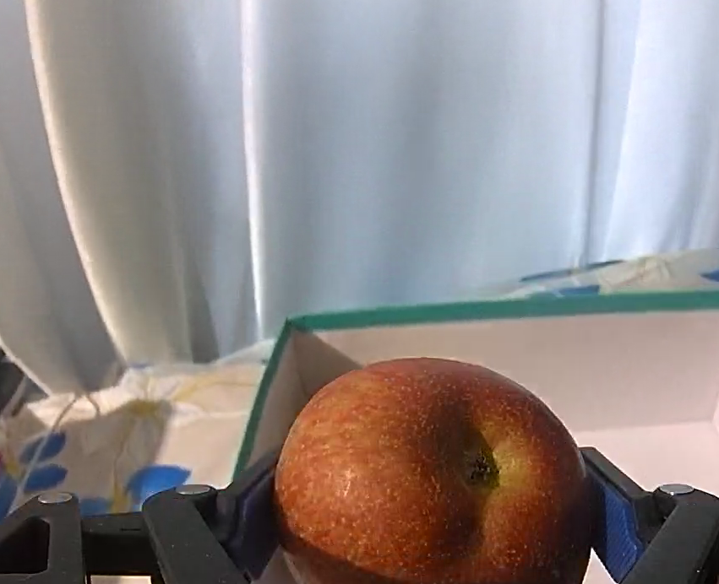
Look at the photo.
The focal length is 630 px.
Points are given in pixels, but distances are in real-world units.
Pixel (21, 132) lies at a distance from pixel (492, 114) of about 384 millimeters.
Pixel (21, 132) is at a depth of 432 millimeters.
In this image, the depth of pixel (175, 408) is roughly 480 millimeters.
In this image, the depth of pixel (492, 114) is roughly 508 millimeters.
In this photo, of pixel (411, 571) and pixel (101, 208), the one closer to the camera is pixel (411, 571).
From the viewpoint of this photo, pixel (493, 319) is 361 millimeters away.
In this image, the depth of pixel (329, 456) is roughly 104 millimeters.
